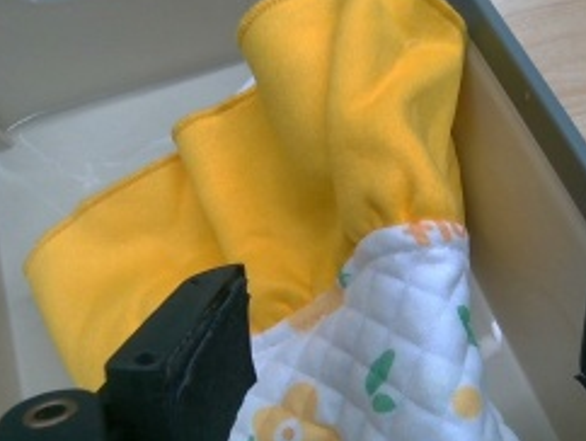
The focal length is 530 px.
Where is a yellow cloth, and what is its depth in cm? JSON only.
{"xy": [316, 163], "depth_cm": 14.0}
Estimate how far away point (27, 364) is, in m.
0.193
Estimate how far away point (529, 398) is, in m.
0.195
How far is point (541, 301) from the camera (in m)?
0.168
